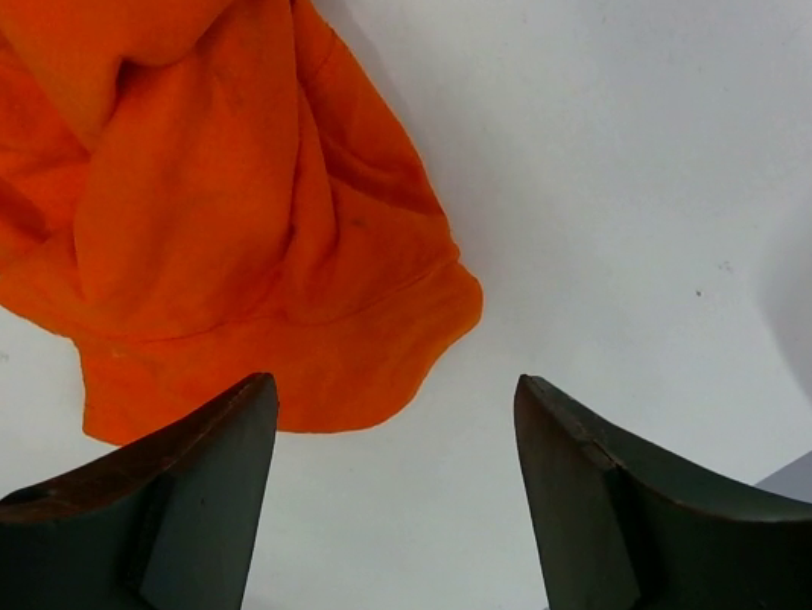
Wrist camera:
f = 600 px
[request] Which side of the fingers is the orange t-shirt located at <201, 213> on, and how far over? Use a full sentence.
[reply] The left/right gap between the gripper fingers and the orange t-shirt located at <201, 213> measures 2.3 inches to the left.
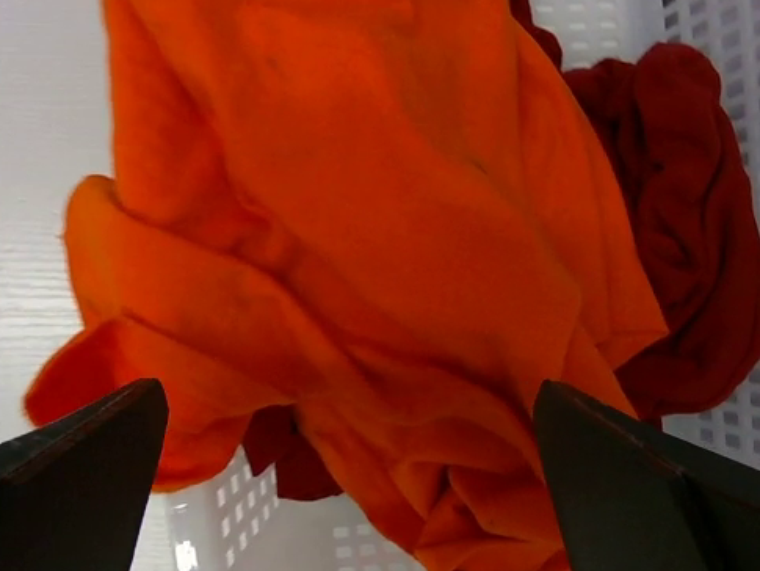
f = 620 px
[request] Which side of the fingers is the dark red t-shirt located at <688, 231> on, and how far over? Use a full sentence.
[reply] The left/right gap between the gripper fingers and the dark red t-shirt located at <688, 231> measures 5.5 inches to the right.
